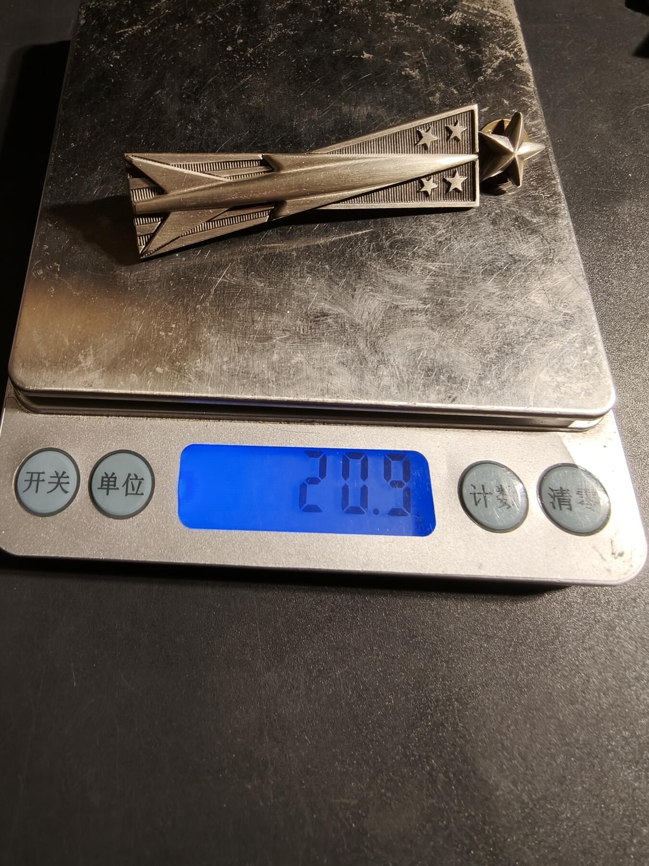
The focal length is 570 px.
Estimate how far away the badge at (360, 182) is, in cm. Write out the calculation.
Edge pixels: (131, 206), (544, 147)
True size ≈ 7.7 cm
Size in pixels = √((544 − 131)² + (206 − 147)²) = 417 px
Depth = focal length × true size ÷ size in pixels = 570 × 7.7 ÷ 417 = 10.5 cm
